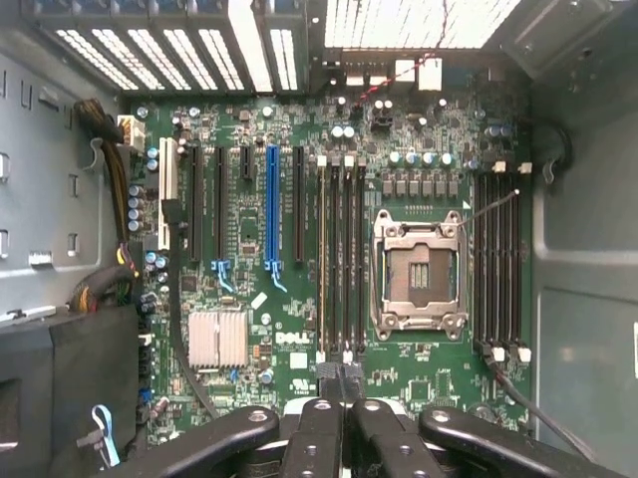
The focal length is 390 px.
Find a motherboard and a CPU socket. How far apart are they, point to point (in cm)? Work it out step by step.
Motherboard: at (357, 229), depth ~ 31.2 cm
CPU socket: at (420, 258), depth ~ 31.2 cm
Gap in the image plane ~ 5.5 cm
Depth gap = 31.2 - 31.2 = 0.0 cm
Distance = sqrt(gap in the image plane**2 + depth gap**2) = sqrt(5.5**2 + 0.0**2) = 5.5 cm
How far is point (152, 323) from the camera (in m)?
0.314
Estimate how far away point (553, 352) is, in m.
0.289
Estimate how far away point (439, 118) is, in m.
0.317
